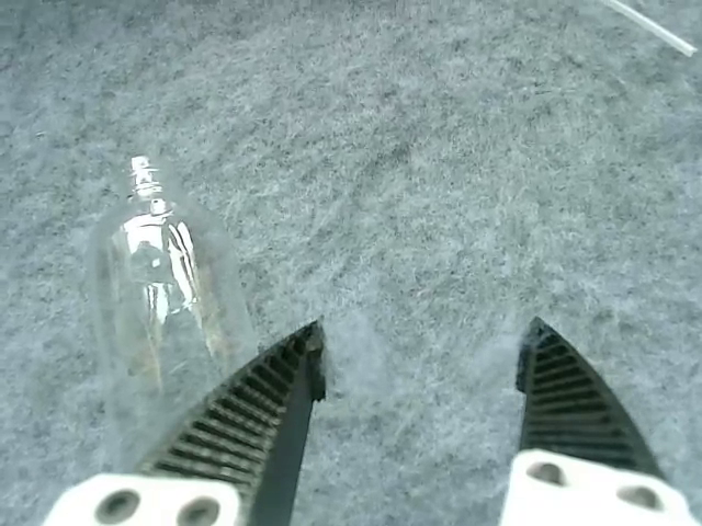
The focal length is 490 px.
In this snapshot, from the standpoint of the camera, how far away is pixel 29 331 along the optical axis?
0.555ft

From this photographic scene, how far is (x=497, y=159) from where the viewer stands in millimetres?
178

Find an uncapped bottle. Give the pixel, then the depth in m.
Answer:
(159, 295), 0.170 m

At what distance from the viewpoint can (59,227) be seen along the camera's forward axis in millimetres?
183

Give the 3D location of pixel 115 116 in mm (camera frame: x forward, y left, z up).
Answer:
(199, 94, 59)

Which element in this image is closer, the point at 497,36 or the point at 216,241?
the point at 216,241

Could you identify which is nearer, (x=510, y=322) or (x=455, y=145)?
(x=510, y=322)

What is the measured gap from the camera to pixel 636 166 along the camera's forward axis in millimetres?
173

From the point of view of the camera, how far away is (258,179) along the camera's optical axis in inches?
7.21

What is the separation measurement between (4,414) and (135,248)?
0.07 m

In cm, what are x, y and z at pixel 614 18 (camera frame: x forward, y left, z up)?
(19.7, -10.4, 9.7)

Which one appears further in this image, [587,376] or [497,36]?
[497,36]

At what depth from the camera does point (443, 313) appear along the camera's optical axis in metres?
0.16

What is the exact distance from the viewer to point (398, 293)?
164 mm

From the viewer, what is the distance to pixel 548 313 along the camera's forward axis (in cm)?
15.7

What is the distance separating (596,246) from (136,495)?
0.15 metres

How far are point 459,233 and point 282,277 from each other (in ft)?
0.20

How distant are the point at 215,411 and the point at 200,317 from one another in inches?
2.93
